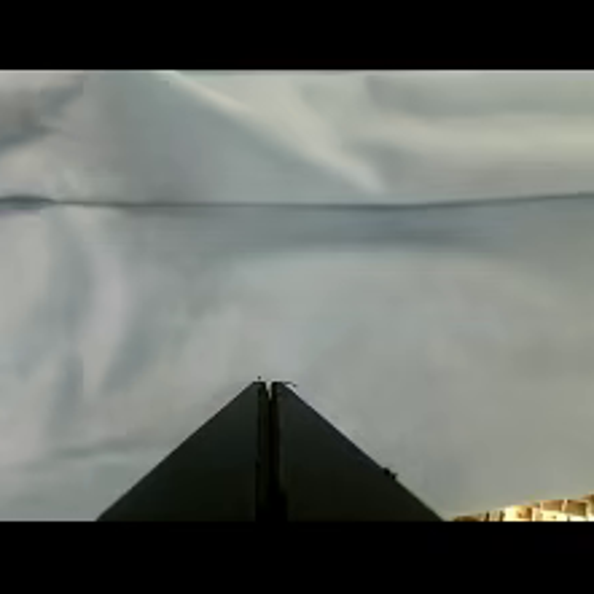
Question: Using depth, how far is point (84,90) from point (41,415)? Measure in inches. Leave out the unit.
Answer: 4.9

Question: Using depth, how far is point (90,184) from point (133,165)? Measure in inches. Leave out the unit.
Answer: 1.1

Question: Using depth, how far is point (52,412) from point (68,385)? Measure in inches. Leave out the unit.
Answer: 0.5

Question: does point (52,412) exceed 6in in distance from the camera
Answer: Yes.

